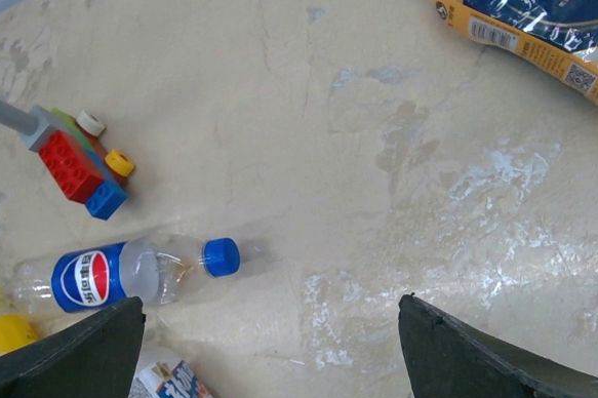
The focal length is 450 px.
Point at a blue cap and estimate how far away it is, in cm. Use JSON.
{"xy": [223, 259], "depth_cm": 34.6}
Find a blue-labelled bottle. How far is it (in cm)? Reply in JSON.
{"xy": [156, 267], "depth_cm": 35.6}
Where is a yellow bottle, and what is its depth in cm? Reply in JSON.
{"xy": [5, 332], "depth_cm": 43.3}
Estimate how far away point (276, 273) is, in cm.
37.5
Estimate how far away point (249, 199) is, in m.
0.39
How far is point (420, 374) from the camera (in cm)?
12.9
